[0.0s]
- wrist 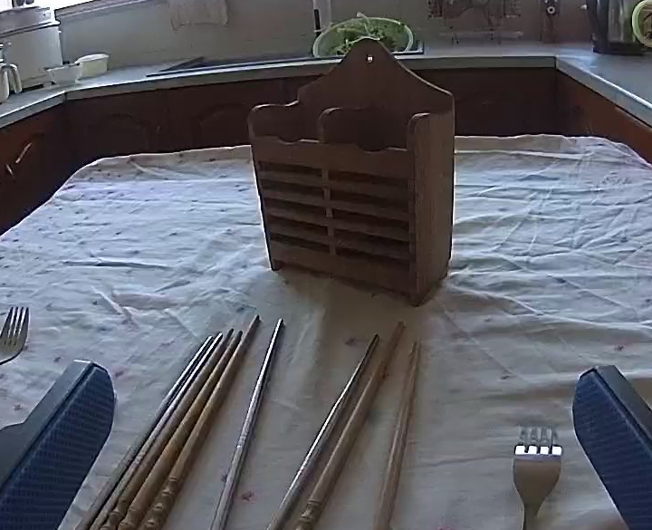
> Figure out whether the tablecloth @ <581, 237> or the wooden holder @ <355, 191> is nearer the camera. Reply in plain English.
The wooden holder.
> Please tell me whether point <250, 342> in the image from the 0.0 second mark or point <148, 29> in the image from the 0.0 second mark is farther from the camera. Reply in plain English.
Point <148, 29> in the image from the 0.0 second mark sits farther back.
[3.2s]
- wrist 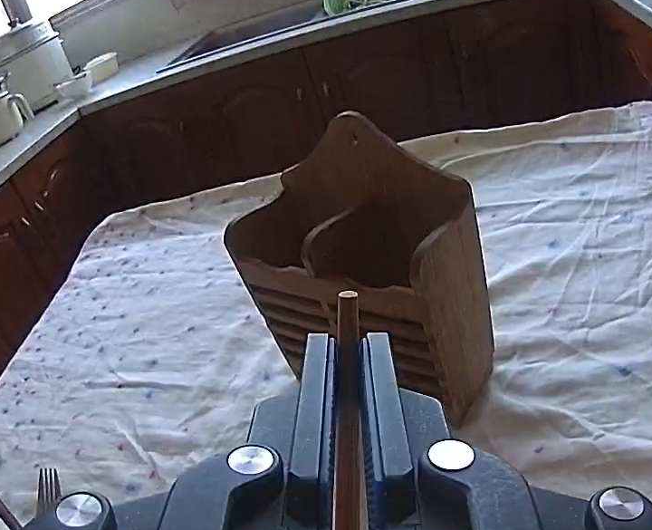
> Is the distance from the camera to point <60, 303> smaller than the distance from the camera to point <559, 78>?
Yes
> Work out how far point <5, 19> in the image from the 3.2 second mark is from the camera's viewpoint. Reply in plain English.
Its depth is about 197.8 cm.
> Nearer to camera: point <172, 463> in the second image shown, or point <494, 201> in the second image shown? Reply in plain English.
That's point <172, 463> in the second image shown.
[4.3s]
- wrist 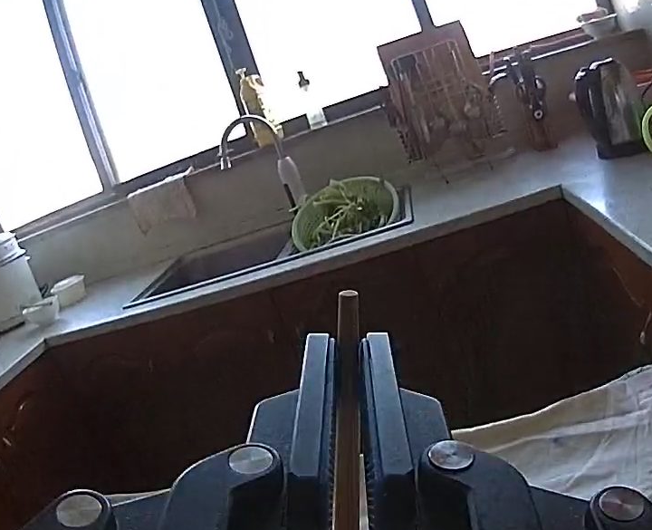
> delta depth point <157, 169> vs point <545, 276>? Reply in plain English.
Around 81.5 cm, I think.
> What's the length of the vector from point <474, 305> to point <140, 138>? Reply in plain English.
Roughly 142.7 cm in a straight line.
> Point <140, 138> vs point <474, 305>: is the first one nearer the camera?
No
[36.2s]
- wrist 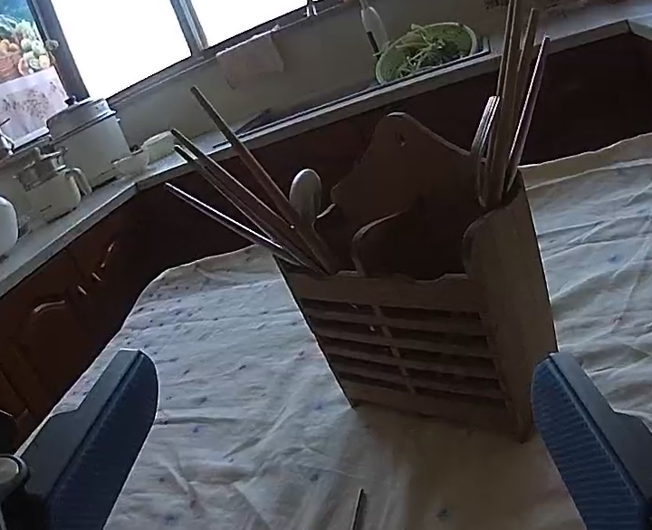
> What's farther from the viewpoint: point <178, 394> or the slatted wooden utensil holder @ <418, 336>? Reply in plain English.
My answer is point <178, 394>.
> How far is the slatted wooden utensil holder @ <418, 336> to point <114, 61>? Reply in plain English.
~237.2 cm
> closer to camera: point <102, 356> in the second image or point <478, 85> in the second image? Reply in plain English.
Point <102, 356> in the second image, I think.
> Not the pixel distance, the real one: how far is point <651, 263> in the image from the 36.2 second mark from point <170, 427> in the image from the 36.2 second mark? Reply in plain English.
Somewhere around 41.8 cm.
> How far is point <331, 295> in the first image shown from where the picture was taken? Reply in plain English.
Depth: 43.0 cm.
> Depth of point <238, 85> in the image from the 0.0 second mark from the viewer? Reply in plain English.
The depth is 144.1 cm.
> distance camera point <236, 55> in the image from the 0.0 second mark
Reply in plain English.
That's 192.0 cm.
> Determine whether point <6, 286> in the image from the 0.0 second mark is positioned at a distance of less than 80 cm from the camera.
Yes
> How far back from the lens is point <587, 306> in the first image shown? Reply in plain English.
It's 37.3 cm away.
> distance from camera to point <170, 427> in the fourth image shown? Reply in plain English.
Looks like 45.7 cm.
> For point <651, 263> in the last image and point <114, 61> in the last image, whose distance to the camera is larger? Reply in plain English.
Probably point <114, 61> in the last image.
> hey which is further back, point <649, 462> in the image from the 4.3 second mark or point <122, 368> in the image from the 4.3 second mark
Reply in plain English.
It's point <122, 368> in the image from the 4.3 second mark.
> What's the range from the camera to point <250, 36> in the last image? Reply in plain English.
It's 201.2 cm away.
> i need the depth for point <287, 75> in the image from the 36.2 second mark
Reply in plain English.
Roughly 187.7 cm from the viewpoint.
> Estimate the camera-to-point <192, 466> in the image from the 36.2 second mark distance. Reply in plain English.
I'd estimate 39.5 cm.
